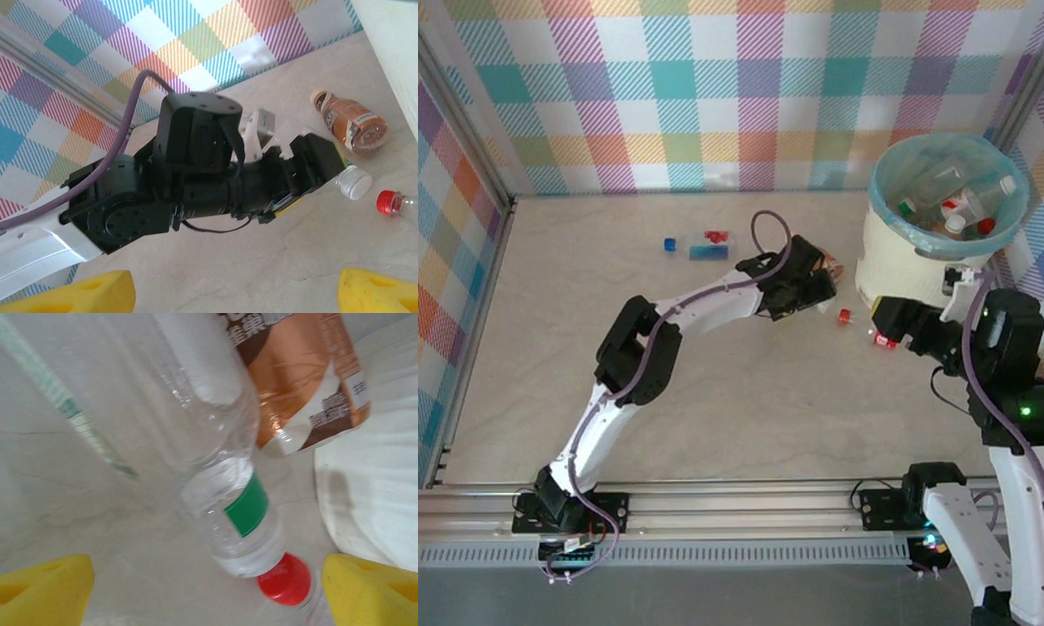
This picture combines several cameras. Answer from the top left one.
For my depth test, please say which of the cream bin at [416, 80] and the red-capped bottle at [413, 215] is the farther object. red-capped bottle
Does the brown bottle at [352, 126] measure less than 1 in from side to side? No
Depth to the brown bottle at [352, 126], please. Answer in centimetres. 38.6
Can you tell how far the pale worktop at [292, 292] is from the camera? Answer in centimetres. 39.2
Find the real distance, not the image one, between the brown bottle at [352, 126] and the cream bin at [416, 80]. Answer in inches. 7.5
